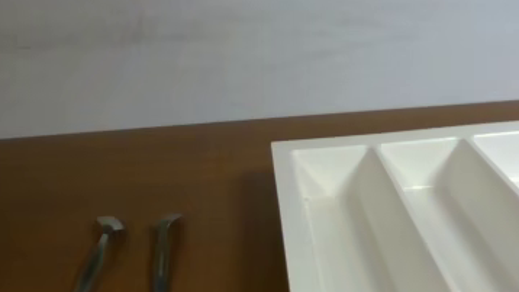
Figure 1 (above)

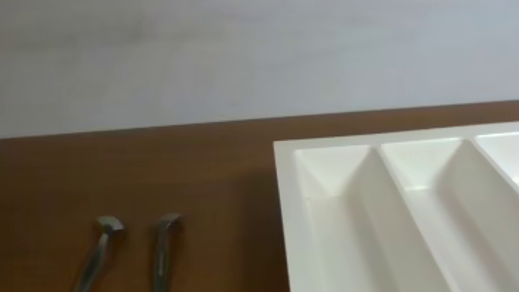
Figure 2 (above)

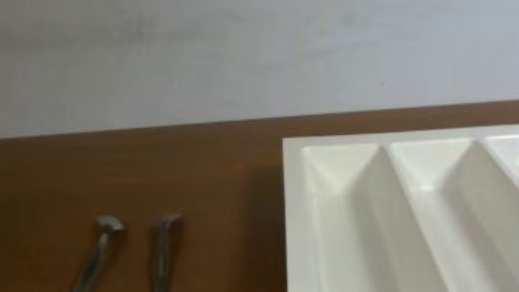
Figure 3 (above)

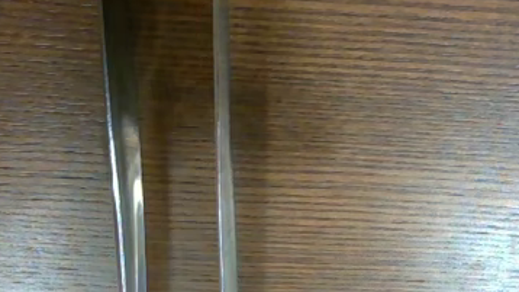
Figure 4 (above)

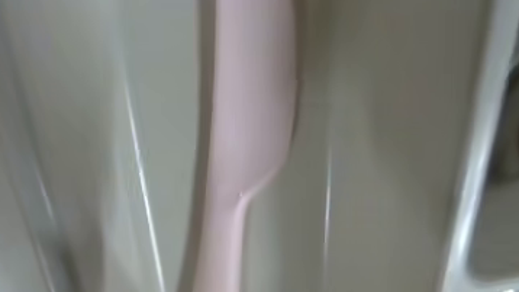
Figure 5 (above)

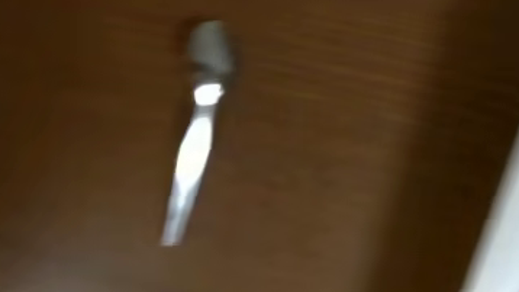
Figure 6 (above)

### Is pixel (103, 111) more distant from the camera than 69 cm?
No

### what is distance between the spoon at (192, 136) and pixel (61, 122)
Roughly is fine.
8 cm

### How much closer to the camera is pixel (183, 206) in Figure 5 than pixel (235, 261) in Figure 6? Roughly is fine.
16 cm

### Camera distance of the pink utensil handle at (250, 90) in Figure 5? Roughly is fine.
13 cm

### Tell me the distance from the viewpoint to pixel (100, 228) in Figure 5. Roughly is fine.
14 cm

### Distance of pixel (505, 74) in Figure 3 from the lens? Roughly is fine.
61 cm

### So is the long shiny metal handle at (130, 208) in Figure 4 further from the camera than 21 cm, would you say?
No

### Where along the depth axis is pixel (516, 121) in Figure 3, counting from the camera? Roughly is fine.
57 cm

